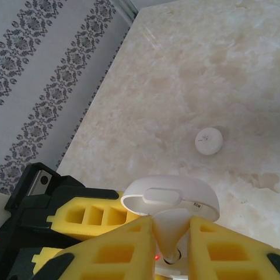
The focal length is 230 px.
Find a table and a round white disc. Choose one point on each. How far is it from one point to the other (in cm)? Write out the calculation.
Table: at (275, 70), depth: about 40.0 cm
Round white disc: at (208, 141), depth: about 39.2 cm
Difference across the image: about 17.3 cm
Depth difference = 40.0 - 39.2 = 0.8 cm
Total distance = sqrt(difference across the image^2 + depth difference^2) = sqrt(17.3^2 + 0.8^2) = 17.3 cm
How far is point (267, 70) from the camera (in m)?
0.409
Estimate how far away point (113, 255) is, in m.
0.072
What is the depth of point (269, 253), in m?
0.063
